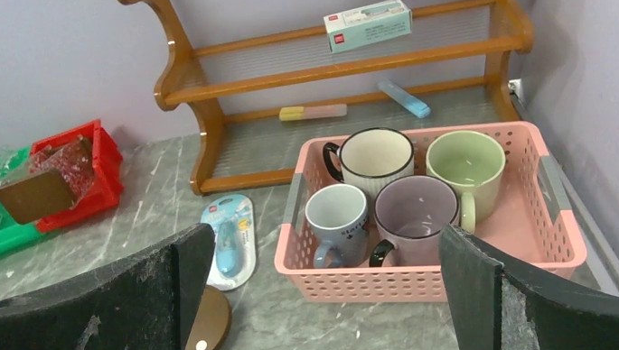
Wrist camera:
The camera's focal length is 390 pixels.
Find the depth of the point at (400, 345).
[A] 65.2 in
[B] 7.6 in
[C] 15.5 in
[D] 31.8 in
[C]
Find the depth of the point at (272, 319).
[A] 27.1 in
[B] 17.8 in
[B]
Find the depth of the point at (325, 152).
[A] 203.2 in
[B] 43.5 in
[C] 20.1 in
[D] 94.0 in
[C]
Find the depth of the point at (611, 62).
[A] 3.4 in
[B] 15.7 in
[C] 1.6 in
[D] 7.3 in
[B]
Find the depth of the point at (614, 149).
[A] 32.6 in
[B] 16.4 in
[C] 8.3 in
[B]
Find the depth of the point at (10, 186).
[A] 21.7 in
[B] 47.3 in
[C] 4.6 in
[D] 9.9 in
[A]
